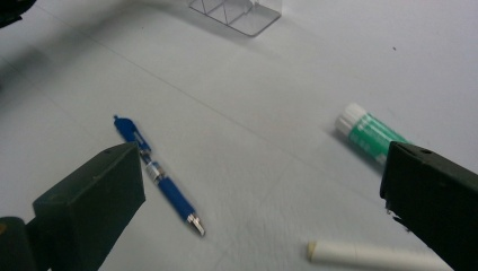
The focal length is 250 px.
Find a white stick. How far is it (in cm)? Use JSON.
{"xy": [366, 254], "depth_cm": 16.1}
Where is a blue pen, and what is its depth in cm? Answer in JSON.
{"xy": [160, 178], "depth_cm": 19.9}
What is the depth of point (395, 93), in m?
0.228
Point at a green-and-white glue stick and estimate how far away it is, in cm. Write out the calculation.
Position in the image: (369, 132)
Opposite edges: (360, 145), (379, 121)
Span in the image = sqrt((379 - 360)**2 + (145 - 121)**2) = 31 px
Actual span ~ 2.3 cm
Distance from the camera = focal length * actual span / span in the image = 250 * 2.3 / 31 = 18.5 cm
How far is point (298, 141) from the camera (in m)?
0.213
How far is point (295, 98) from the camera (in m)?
0.238
